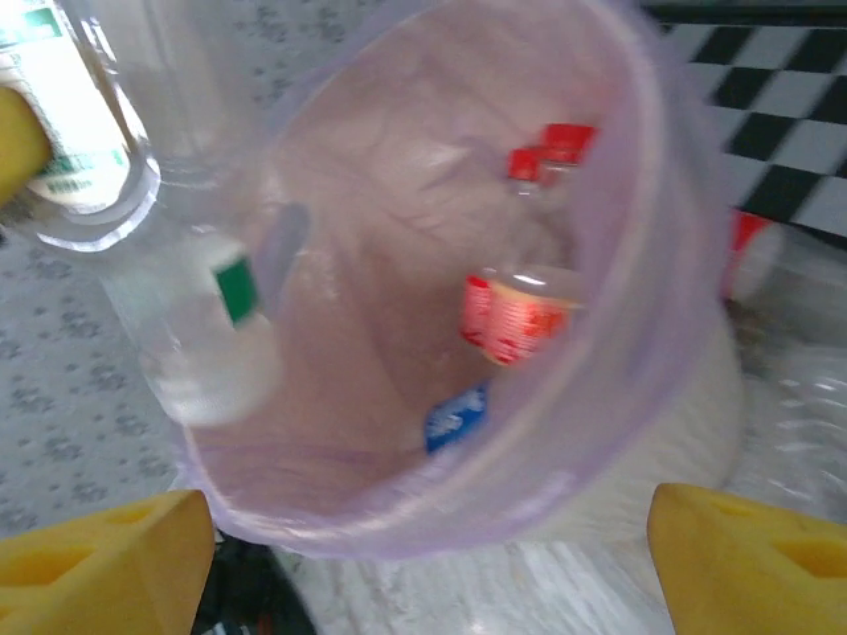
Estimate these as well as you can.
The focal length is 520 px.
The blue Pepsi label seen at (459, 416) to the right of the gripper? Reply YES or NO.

YES.

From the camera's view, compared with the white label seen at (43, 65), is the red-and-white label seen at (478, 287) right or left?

Right.

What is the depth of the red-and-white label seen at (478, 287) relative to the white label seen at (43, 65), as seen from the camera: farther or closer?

Farther.

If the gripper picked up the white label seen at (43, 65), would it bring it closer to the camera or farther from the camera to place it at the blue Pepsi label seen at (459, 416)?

Farther.

